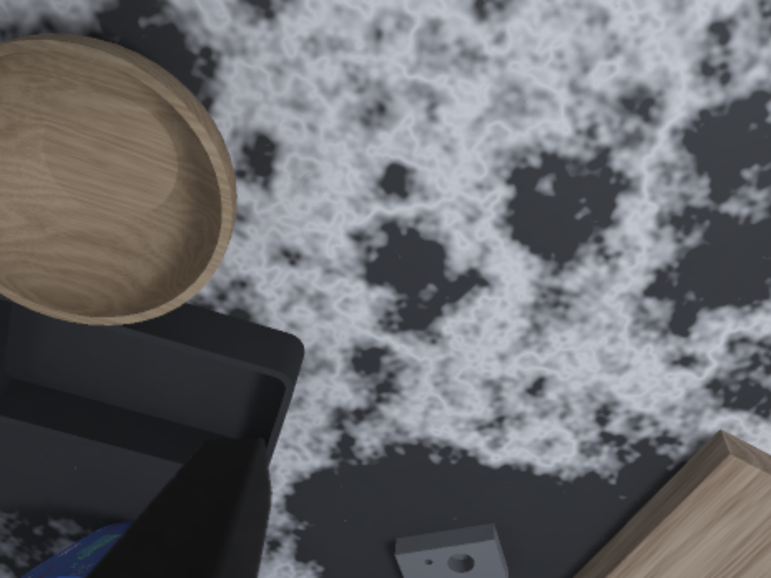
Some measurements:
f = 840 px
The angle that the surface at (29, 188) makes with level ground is 29 deg.
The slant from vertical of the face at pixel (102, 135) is 90 deg.
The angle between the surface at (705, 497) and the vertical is 90 deg.
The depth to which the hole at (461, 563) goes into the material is 0.4 in.
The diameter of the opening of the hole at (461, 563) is 0.6 in.
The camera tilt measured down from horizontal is 57 deg.
